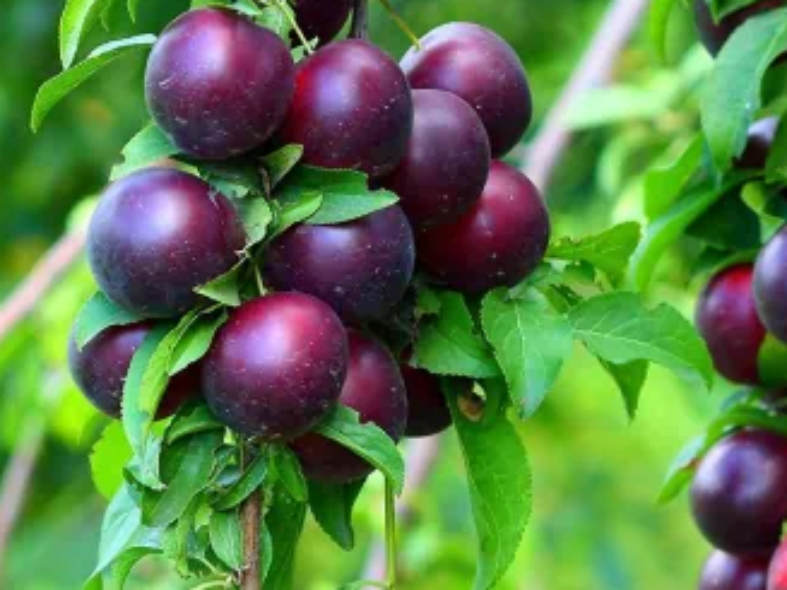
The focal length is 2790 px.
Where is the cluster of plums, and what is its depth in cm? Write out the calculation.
Location: (316, 263)
Endpoints: (109, 413), (509, 46)
Size in pixels = √((509 − 109)² + (413 − 46)²) = 543 px
True size ≈ 11.2 cm
Depth = focal length × true size ÷ size in pixels = 2790 × 11.2 ÷ 543 = 57.5 cm
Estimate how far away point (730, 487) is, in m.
0.69
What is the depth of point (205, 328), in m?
0.57
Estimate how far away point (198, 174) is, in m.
0.57
